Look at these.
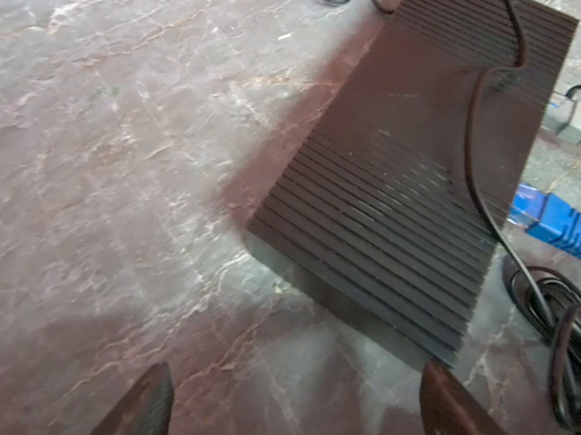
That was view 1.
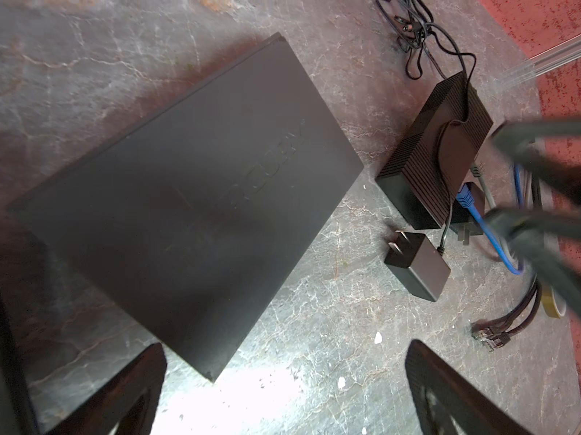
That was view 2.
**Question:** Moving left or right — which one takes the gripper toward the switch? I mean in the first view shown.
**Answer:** right

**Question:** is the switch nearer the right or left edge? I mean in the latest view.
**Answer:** left

